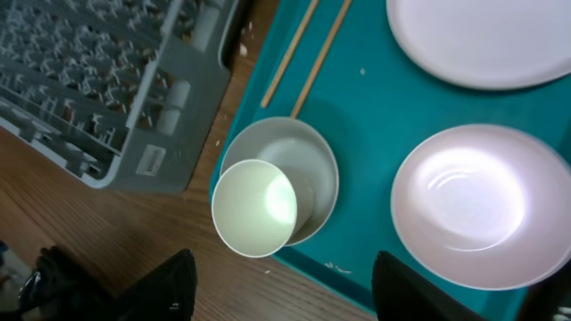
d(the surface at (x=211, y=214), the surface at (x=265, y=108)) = 0.143 m.
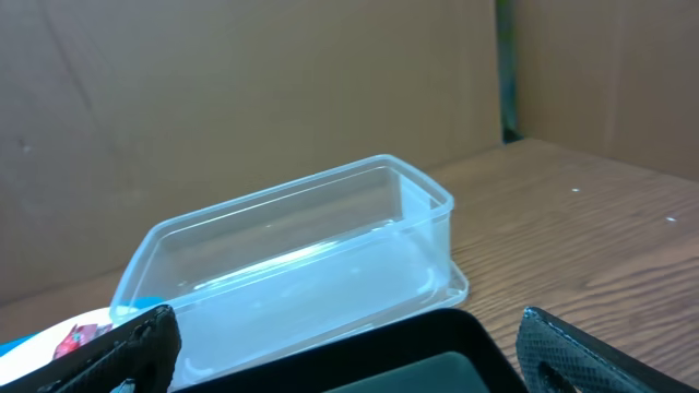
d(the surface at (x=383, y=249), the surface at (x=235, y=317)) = 0.141 m.
